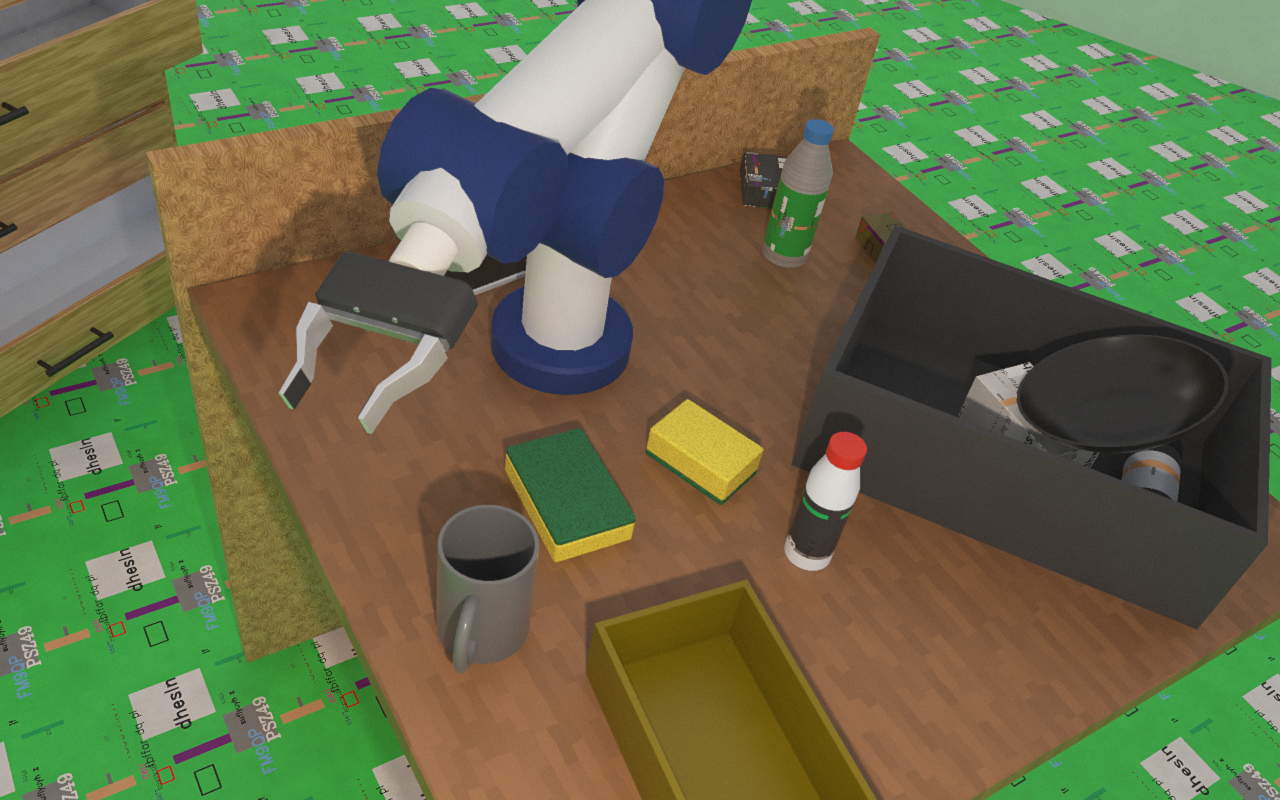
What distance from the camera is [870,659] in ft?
3.03

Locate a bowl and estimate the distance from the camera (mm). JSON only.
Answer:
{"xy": [1122, 393], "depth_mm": 1054}

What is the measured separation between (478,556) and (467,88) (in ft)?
6.99

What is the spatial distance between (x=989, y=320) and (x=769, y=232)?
26.2cm

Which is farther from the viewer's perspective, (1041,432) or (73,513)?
(73,513)

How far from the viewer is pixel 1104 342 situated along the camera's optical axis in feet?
3.54

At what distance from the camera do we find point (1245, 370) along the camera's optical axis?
1099mm

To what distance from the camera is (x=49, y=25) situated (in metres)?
1.79

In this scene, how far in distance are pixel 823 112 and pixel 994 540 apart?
674 millimetres

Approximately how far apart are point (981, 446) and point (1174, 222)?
84.88 inches

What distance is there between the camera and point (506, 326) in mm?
1102

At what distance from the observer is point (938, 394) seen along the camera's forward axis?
1.17 meters

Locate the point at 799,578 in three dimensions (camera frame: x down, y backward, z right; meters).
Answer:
(0.153, -0.973, 0.137)

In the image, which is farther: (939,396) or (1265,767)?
(1265,767)

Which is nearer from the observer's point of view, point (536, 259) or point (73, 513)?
point (536, 259)

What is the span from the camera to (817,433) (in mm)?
1032

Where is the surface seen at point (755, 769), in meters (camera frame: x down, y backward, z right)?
(0.273, -0.836, 0.085)

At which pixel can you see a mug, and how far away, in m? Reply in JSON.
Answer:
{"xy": [479, 603], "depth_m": 0.812}

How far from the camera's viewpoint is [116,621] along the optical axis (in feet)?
5.32
